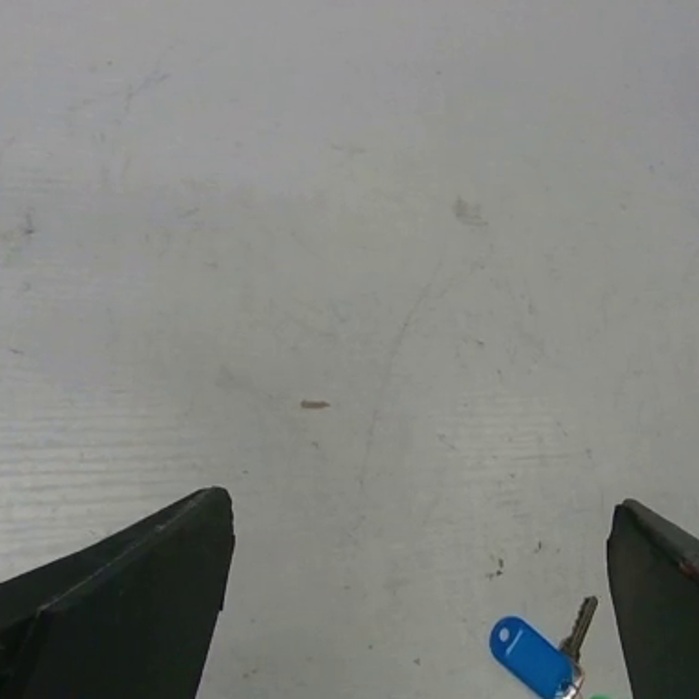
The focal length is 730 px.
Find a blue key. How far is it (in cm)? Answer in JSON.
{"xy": [521, 648], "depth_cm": 32.9}
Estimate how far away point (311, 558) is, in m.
0.29
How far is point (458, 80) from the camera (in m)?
0.37
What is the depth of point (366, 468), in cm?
31.2
